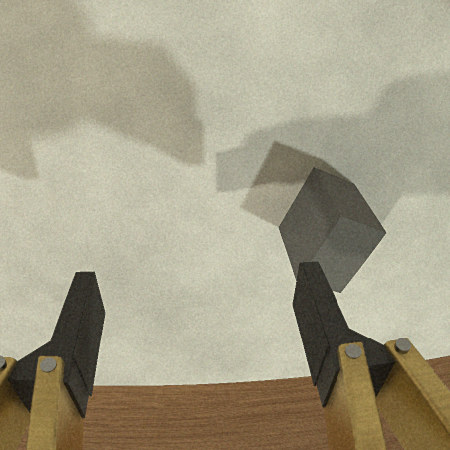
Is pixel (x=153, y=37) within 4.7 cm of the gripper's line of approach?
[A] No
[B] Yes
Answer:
[A]
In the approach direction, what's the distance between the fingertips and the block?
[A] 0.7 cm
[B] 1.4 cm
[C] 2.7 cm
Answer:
[C]
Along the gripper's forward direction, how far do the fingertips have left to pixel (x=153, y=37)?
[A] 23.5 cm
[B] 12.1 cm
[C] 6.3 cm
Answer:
[C]
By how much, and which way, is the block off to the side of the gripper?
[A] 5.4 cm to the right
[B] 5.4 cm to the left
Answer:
[A]
